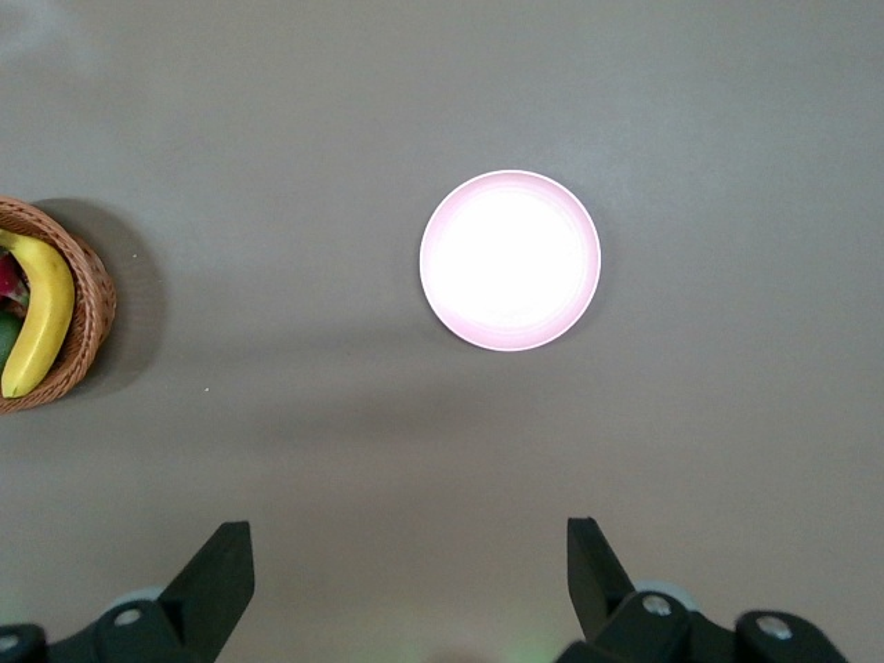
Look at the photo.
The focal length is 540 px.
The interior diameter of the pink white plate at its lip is 178 mm.
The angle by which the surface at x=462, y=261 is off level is 2°.
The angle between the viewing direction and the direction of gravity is 11°.
